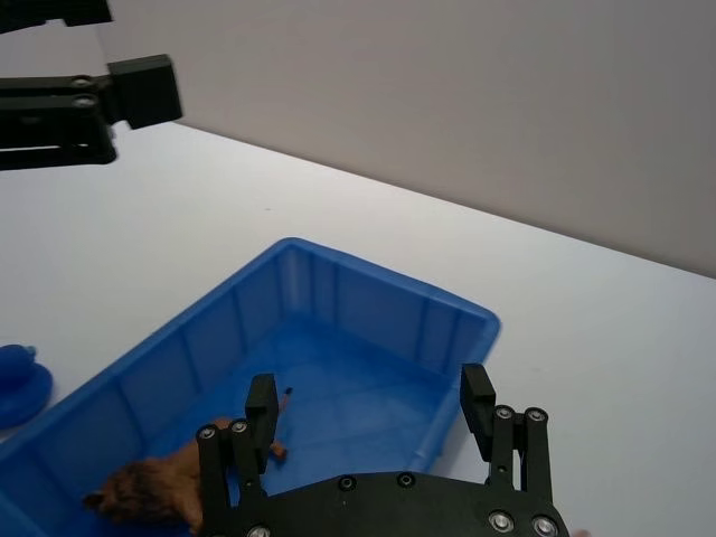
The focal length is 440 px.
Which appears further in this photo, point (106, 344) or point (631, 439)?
point (106, 344)

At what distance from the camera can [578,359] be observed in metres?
0.352

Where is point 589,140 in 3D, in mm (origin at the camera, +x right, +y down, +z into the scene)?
(235, -130, 442)

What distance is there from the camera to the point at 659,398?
323mm

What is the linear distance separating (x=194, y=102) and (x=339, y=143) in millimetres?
279

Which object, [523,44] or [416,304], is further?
[523,44]

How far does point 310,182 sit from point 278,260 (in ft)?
0.860

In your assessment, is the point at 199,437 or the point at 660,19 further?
the point at 660,19

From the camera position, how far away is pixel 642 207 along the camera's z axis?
44.7 cm

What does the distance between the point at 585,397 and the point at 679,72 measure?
29.3 cm

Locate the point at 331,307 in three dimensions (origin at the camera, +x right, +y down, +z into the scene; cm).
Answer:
(-1.9, 3.1, 35.7)

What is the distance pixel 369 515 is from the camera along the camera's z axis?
0.337ft

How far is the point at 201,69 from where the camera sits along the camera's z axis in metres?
0.664

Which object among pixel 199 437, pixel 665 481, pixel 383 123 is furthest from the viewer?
pixel 383 123

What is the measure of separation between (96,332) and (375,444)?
0.838 feet

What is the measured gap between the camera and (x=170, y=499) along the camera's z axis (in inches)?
9.07

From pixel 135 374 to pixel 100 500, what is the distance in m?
0.067

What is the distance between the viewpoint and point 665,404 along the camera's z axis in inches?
12.57

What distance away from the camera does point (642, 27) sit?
376mm

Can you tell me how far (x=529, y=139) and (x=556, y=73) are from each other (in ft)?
0.227

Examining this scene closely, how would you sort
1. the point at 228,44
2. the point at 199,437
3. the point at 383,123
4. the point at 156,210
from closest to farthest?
the point at 199,437, the point at 156,210, the point at 383,123, the point at 228,44

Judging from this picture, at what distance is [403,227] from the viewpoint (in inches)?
19.73

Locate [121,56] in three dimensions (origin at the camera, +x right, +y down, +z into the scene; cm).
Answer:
(-40.0, -36.3, 74.5)
